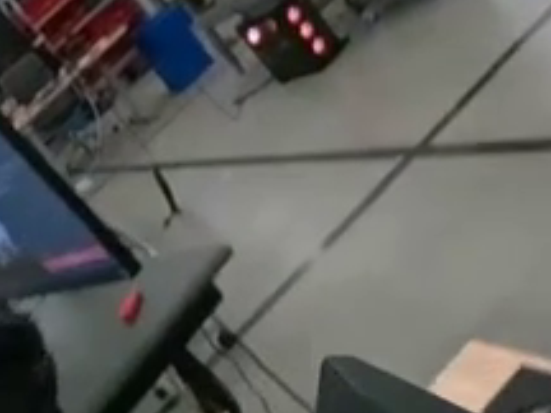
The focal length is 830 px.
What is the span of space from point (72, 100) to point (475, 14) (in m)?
2.543

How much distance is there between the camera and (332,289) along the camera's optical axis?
315.1 centimetres

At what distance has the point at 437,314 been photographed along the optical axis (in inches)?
105.76

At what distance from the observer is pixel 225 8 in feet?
18.229

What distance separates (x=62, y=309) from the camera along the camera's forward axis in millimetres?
1377

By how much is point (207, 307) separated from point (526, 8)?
330.0 centimetres

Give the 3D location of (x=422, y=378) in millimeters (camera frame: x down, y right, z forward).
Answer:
(486, 393, 2485)

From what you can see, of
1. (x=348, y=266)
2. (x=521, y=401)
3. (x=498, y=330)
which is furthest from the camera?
(x=348, y=266)

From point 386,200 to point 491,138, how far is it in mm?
429

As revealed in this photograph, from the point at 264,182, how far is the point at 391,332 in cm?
177.4

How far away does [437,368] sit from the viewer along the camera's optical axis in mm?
2485

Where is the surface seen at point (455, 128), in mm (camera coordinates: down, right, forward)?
(-305, 684, 3621)

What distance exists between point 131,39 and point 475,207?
3.216 meters

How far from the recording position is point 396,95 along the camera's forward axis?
4206 millimetres

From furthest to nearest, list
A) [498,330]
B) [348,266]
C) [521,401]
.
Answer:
[348,266] > [498,330] > [521,401]

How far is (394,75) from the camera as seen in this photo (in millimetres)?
4445

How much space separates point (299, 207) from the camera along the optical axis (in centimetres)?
388.1

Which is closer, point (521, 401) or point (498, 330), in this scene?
point (521, 401)

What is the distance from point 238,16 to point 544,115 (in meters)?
2.557

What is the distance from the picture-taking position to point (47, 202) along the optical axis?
0.877m

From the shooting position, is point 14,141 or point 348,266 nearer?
point 14,141

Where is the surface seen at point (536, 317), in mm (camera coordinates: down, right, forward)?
(300, 670, 2435)
